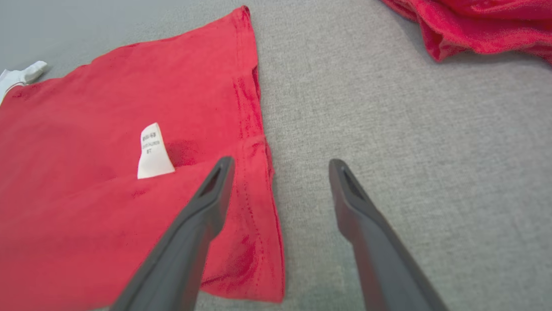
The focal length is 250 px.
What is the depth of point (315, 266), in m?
0.119
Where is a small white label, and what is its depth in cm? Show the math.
Pixel: (152, 151)
Endpoints: (144, 128), (156, 176)
Apparent size = √((156 − 144)² + (176 − 128)²) = 49 px
Physical size ≈ 3.1 cm
Distance from the camera = focal length × physical size ÷ apparent size = 250 × 3.1 ÷ 49 = 15.8 cm
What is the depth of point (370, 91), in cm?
15.9
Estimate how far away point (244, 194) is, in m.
0.134
